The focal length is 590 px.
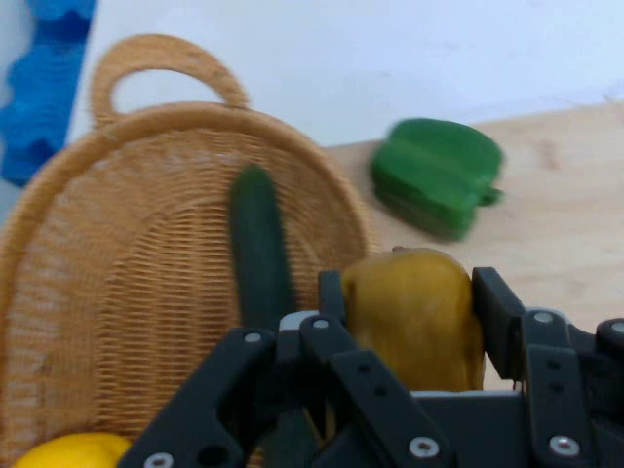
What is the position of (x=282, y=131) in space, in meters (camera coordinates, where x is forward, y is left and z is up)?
(0.398, 0.021, 0.069)

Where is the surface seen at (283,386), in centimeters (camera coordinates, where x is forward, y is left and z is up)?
(14.3, 0.7, -3.7)

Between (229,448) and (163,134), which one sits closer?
(229,448)

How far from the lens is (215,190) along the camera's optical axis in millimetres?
455

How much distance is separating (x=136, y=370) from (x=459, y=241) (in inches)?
9.86

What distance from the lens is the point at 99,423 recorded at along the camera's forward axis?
416mm

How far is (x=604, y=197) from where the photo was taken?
0.419m

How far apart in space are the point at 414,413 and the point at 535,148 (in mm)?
381

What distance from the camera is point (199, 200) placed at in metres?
0.457

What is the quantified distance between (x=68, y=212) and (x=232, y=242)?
4.92 inches

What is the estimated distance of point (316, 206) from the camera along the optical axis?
0.427 m

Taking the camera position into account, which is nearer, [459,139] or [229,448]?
[229,448]

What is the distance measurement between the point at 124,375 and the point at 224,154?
6.96 inches

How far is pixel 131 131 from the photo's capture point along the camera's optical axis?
0.415 metres

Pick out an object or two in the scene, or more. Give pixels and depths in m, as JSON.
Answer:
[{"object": "green pepper", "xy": [434, 175], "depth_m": 0.381}, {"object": "basket", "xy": [108, 293], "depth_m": 0.449}, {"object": "cucumber", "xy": [258, 245], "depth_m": 0.397}]

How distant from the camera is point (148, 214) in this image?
0.457 meters

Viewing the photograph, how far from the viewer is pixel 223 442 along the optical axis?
103 mm

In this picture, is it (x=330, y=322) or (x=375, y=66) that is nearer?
(x=330, y=322)
